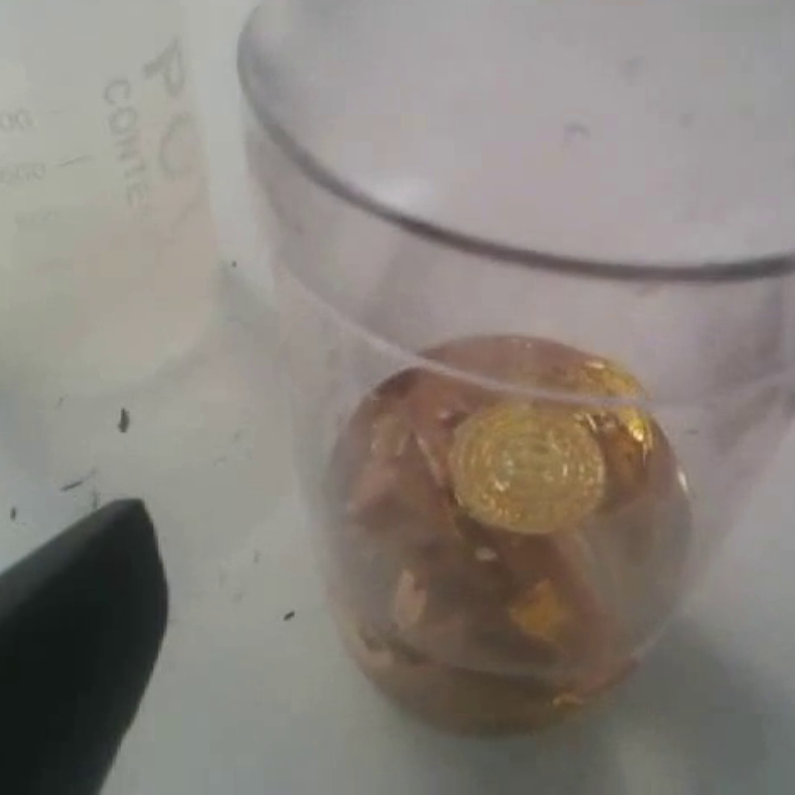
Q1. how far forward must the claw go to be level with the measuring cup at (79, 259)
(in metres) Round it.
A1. Approximately 0.12 m.

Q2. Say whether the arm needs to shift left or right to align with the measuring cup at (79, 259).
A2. Pretty sure it's left.

